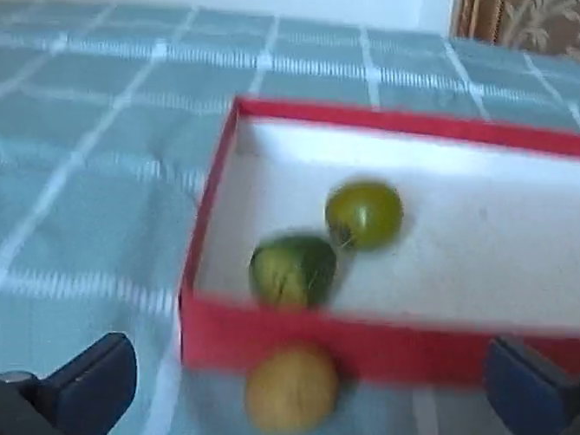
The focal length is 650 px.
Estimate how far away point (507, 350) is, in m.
0.126
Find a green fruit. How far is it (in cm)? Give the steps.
Position in the image: (361, 211)
Opposite edges: (325, 215), (402, 215)
Span in pixels = 402 − 325 = 77 px
Real span ≈ 3.4 cm
Depth = focal length × real span ÷ span in pixels = 650 × 3.4 ÷ 77 = 28.7 cm
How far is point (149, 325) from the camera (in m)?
0.236
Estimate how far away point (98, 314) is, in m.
0.236
